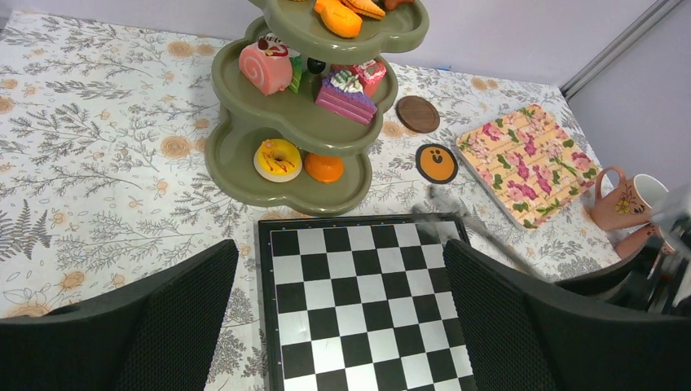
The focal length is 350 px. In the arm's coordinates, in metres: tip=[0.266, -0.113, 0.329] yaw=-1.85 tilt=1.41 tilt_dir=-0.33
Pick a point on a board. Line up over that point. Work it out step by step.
Board: pixel (363, 325)
Spot straight below the gripper: (269, 343)
Offset right in the picture ≈ 0.112 m
Offset up in the picture ≈ 0.026 m
Picture right, in the arm's axes = (cos(yaw), sin(yaw)) = (cos(-1.85), sin(-1.85)) = (-0.276, -0.961)
Picture up, in the arm's axes = (-sin(yaw), cos(yaw)) = (0.961, -0.276)
Move = offset right · picture right + offset up · picture up = 0.112 · (-0.276, -0.961) + 0.026 · (0.961, -0.276) = (-0.006, -0.115) m
Goal = tip + move = (0.266, -0.113) + (-0.006, -0.115) = (0.260, -0.228) m
Length of the move = √((-0.006)² + (-0.115)²) = 0.115 m
Lined up before moving (within 0.02 m)? 0.115 ≥ 0.02, so no
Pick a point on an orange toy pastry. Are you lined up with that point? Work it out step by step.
Orange toy pastry: pixel (341, 20)
Spot straight below the gripper: (269, 343)
Offset right in the picture ≈ 0.013 m
Offset up in the picture ≈ 0.244 m
Picture right, in the arm's axes = (cos(yaw), sin(yaw)) = (cos(-1.85), sin(-1.85)) = (-0.276, -0.961)
Picture up, in the arm's axes = (-sin(yaw), cos(yaw)) = (0.961, -0.276)
Move = offset right · picture right + offset up · picture up = 0.013 · (-0.276, -0.961) + 0.244 · (0.961, -0.276) = (0.231, -0.080) m
Goal = tip + move = (0.266, -0.113) + (0.231, -0.080) = (0.497, -0.193) m
Length of the move = √(0.231² + (-0.080)²) = 0.244 m
Lined up (within 0.02 m)? 0.244 ≥ 0.02, so no
